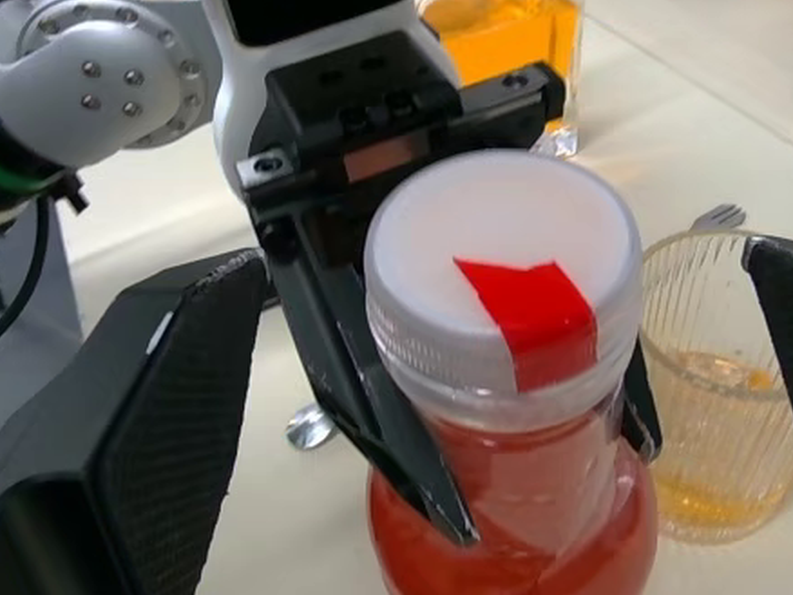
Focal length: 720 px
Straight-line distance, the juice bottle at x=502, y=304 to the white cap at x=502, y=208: 1.7 centimeters.
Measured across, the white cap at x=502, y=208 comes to 3.4 centimeters.
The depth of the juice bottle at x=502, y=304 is 8.4 centimeters.
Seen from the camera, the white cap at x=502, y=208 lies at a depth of 9.7 centimeters.
